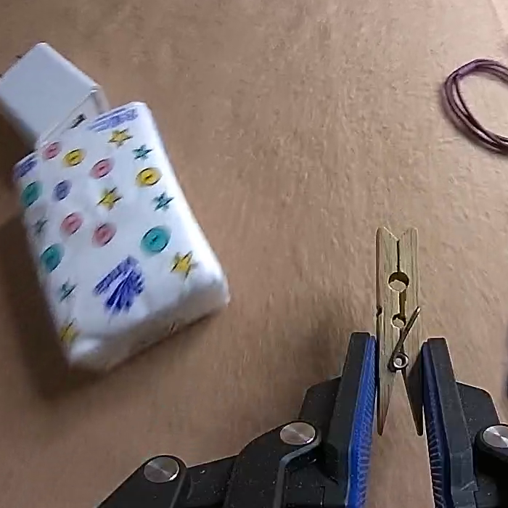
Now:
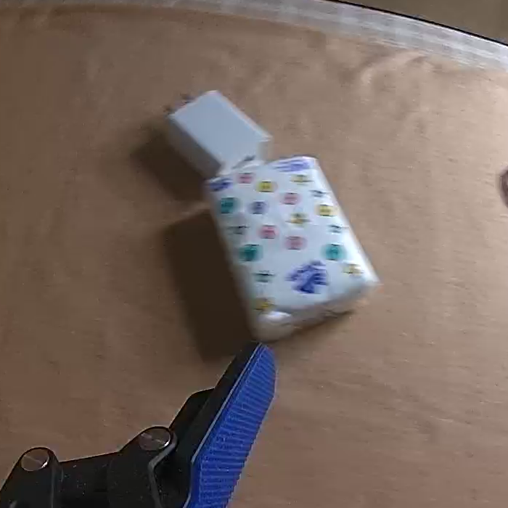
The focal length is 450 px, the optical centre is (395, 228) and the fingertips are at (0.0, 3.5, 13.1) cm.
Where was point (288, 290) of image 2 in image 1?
[95, 307]
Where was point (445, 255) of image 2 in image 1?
[355, 211]
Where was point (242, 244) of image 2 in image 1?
[44, 248]
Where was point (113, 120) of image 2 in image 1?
out of view
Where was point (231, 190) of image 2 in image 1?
[36, 171]
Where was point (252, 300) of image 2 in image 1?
[59, 327]
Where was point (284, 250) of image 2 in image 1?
[90, 247]
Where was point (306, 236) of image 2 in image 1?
[117, 222]
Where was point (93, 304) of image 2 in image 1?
out of view
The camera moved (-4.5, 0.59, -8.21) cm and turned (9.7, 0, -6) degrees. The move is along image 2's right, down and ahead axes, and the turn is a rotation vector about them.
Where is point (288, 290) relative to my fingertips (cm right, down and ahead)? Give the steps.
Same point in image 1: (95, 307)
Lens distortion: too large to triangulate
Depth by eye ≈ 18.6 cm
Right of the camera = (x − centre x) × depth ÷ focal length = (288 − 395) × 18.6 ÷ 450 = -4.4 cm
Down from the camera = (y − centre y) × depth ÷ focal length = (290 − 228) × 18.6 ÷ 450 = 2.6 cm
Offset = (right, down, depth) − fingertips = (-4.4, 2.6, 18.6) − (0.0, 3.5, 13.1) = (-4.4, -0.9, 5.5) cm
Between the fingers? no
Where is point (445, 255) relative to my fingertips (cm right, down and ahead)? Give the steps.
Same point in image 1: (355, 211)
Lens distortion: small
Corrected for the turn = (355, 211) rotated by (-9.7, 0, 6) degrees = (353, 283)
Shift in x = 353 − 445 = -92 px
Pixels from centre = 353 − 395 = -42 px
Depth = (focal length × move right − pixels from centre × move ahead) ÷ shift = (450 × (-4.5) − (-42) × (-8.21)) ÷ (-92) = (-2025 − 344.82) ÷ (-92) = -2369.82 ÷ (-92) = 25.8 cm
Right of the camera = (x − centre x) × depth ÷ focal length = (445 − 395) × 25.8 ÷ 450 = 2.9 cm
Down from the camera = (y − centre y) × depth ÷ focal length = (255 − 228) × 25.8 ÷ 450 = 1.5 cm
Offset = (right, down, depth) − fingertips = (2.9, 1.5, 25.8) − (0.0, 3.5, 13.1) = (2.9, -2.0, 12.7) cm
Between the fingers? no
